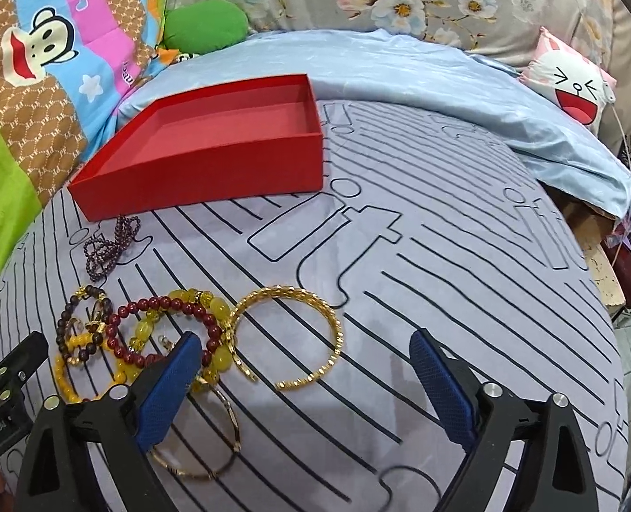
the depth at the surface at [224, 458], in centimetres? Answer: Its depth is about 9.8 centimetres.
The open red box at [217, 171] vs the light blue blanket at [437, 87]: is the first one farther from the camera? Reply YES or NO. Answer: NO
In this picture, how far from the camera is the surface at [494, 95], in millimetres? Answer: 403 millimetres from the camera.
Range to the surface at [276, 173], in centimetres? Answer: 19.6 centimetres, roughly.
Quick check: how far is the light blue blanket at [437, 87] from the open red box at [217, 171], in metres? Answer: I get 0.398 metres.
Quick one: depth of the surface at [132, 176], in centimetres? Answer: Roughly 17.8 centimetres from the viewpoint.
